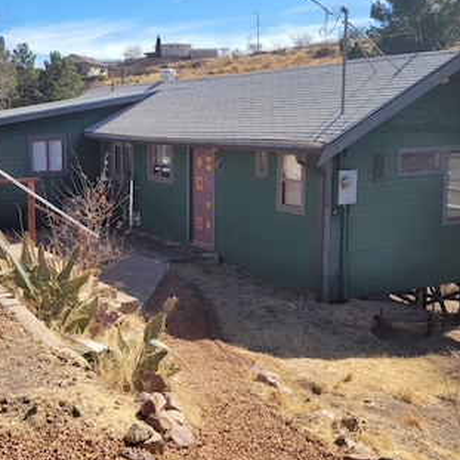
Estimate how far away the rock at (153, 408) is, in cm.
460.2
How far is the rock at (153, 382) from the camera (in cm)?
533.6
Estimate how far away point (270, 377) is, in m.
6.988
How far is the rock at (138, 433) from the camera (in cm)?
410.9
